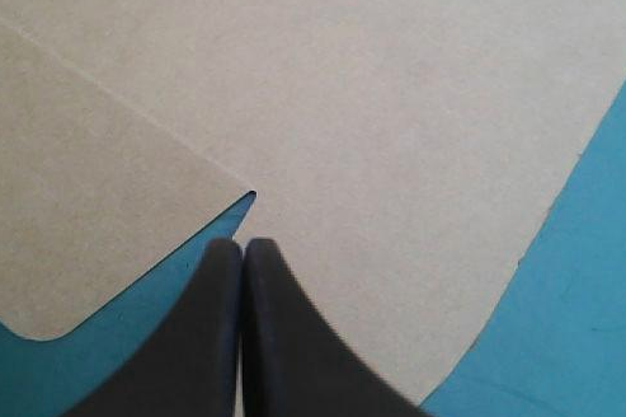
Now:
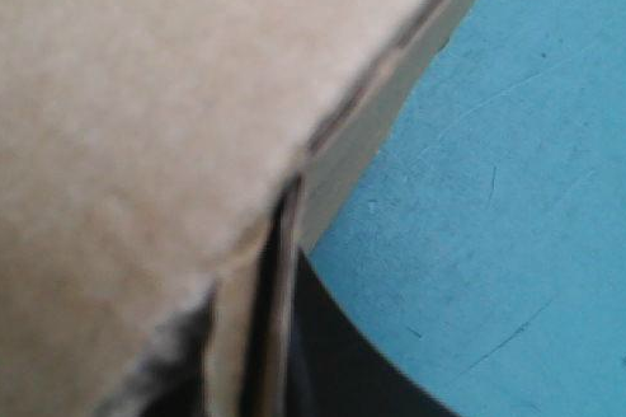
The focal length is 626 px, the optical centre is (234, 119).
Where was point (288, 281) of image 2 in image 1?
on the gripper
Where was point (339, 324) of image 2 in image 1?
on the gripper
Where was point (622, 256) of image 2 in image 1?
out of view
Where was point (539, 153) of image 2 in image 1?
out of view
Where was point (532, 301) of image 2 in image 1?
out of view
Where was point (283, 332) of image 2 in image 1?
on the gripper
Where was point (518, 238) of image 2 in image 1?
out of view
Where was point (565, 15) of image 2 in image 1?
out of view
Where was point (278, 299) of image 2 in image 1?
on the gripper
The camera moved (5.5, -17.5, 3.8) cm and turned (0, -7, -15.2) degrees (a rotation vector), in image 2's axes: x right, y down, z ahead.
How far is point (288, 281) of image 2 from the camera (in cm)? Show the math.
Match in image 1: it moves with the camera, so can't triangulate
Depth ≈ 9.9 cm
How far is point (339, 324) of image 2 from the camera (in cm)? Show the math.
Match in image 1: it moves with the camera, so can't triangulate
Depth ≈ 8.8 cm
